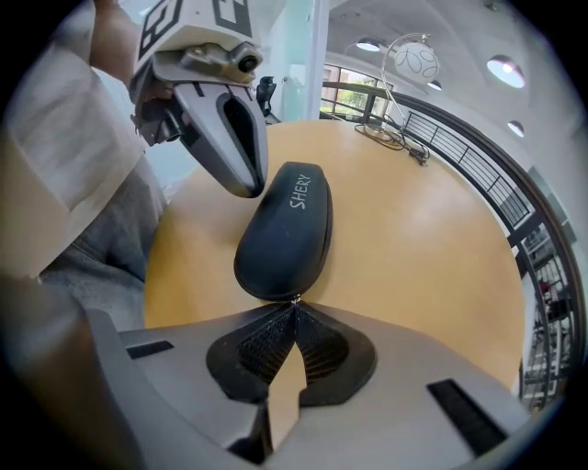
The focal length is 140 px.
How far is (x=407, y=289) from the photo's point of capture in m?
0.126

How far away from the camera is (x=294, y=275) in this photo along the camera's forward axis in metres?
0.101

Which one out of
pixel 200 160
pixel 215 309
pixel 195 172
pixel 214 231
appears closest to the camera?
pixel 200 160

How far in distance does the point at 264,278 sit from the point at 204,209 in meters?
0.157

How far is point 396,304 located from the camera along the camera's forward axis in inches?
4.66

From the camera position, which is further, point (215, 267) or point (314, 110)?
point (314, 110)

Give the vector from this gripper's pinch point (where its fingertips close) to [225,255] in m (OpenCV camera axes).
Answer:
(-0.072, -0.030, 0.039)

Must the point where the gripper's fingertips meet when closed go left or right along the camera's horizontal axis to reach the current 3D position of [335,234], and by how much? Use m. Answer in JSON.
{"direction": "right", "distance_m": 0.056}

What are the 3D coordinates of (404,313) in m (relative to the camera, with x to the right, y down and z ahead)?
(0.114, 0.082, 0.112)

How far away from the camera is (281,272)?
101 millimetres

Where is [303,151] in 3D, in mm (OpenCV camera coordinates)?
(18, -195, 293)

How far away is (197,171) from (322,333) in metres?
0.345

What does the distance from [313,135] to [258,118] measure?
0.321m

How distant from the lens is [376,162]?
28.4 centimetres

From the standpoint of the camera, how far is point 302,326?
9.1 centimetres

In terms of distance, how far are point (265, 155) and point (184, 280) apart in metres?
0.158

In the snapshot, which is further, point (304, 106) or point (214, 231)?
point (304, 106)

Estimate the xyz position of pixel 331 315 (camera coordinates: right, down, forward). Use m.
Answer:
(0.023, 0.052, 0.082)

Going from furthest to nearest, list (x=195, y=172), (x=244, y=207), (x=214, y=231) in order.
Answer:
1. (x=195, y=172)
2. (x=244, y=207)
3. (x=214, y=231)

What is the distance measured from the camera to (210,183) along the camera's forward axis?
22.1cm

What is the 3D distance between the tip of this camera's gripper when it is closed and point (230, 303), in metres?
0.058

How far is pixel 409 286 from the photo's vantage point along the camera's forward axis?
0.420 feet

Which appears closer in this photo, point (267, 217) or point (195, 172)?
point (267, 217)

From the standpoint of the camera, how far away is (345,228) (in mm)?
172

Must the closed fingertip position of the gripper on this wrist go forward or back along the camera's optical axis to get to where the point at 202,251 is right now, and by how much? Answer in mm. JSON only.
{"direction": "forward", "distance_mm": 40}

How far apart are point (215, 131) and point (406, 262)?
0.232 metres

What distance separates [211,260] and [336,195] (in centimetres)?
19.2
